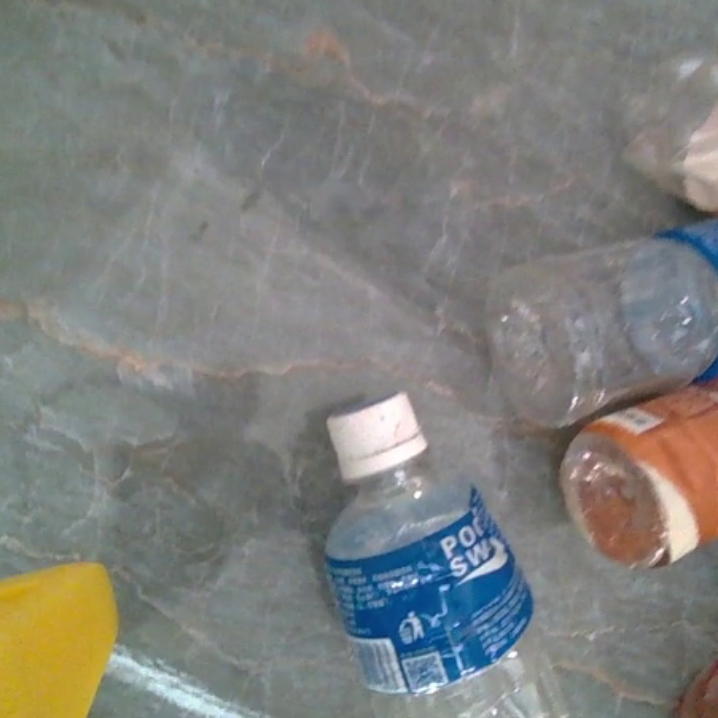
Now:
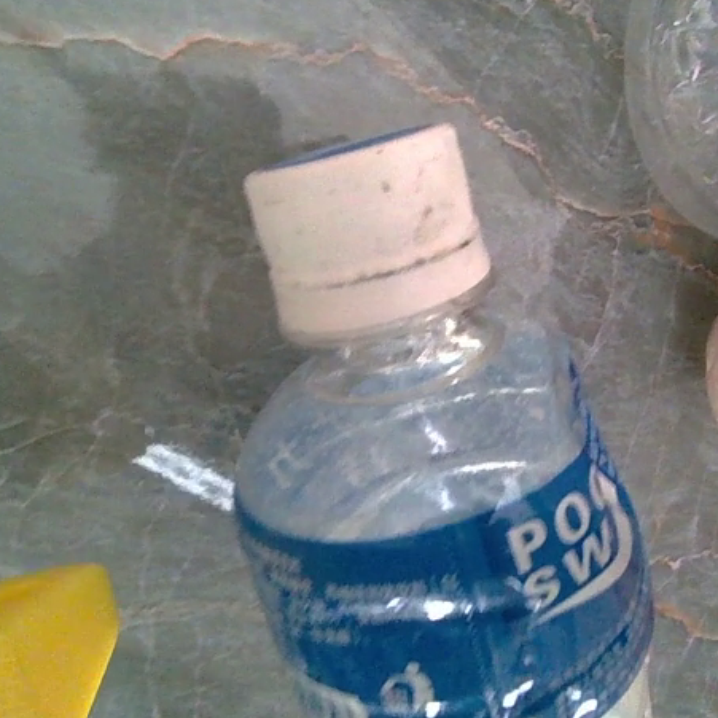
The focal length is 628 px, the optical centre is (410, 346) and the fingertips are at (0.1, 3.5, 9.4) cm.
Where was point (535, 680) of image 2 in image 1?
[465, 614]
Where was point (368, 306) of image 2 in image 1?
[379, 463]
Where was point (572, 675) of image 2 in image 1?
[483, 618]
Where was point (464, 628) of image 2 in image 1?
[430, 588]
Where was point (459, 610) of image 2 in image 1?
[426, 579]
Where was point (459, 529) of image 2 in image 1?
[423, 541]
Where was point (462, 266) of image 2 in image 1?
[414, 445]
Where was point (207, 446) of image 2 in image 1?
[299, 559]
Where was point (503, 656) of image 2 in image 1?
[447, 602]
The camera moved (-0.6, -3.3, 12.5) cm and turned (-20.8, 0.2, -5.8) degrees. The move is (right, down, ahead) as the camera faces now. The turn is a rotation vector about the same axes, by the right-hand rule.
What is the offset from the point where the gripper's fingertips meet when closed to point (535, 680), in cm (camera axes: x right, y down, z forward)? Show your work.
Same point in image 1: (465, 614)
Lens distortion: small
With the camera's turn undone = (465, 614) rotated by (20.8, -0.2, 5.8) degrees = (444, 375)
Shift in y = 375 - 680 = -305 px
Pixels from centre = 375 - 346 = 29 px
Depth = (focal length * move down - pixels from centre * move ahead) / shift = (628 * (-3.3) - 29 * 12.5) / (-305) = (-2072.4 - 362.5) / (-305) = -2434.9 / (-305) = 8.0 cm
Right of the camera = (x - centre x) * depth / focal length = (535 - 410) * 8.0 / 628 = 1.6 cm
Down from the camera = (y - centre y) * depth / focal length = (680 - 346) * 8.0 / 628 = 4.3 cm
Offset = (right, down, depth) - fingertips = (1.6, 4.3, 8.0) - (0.1, 3.5, 9.4) = (1.5, 0.8, -1.4) cm
Between the fingers? yes
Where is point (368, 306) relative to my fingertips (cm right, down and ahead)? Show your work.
Same point in image 1: (379, 463)
Lens distortion: small
With the camera's turn undone = (379, 463) rotated by (20.8, -0.2, 5.8) degrees = (377, 229)
Shift in y = 229 - 306 = -77 px
Pixels from centre = 229 - 346 = -117 px
Depth = (focal length * move down - pixels from centre * move ahead) / shift = (628 * (-3.3) - (-117) * 12.5) / (-77) = (-2072.4 - (-1462.5)) / (-77) = -609.9 / (-77) = 7.9 cm
Right of the camera = (x - centre x) * depth / focal length = (368 - 410) * 7.9 / 628 = -0.5 cm
Down from the camera = (y - centre y) * depth / focal length = (306 - 346) * 7.9 / 628 = -0.5 cm
Offset = (right, down, depth) - fingertips = (-0.5, -0.5, 7.9) - (0.1, 3.5, 9.4) = (-0.6, -4.0, -1.5) cm
Between the fingers? no
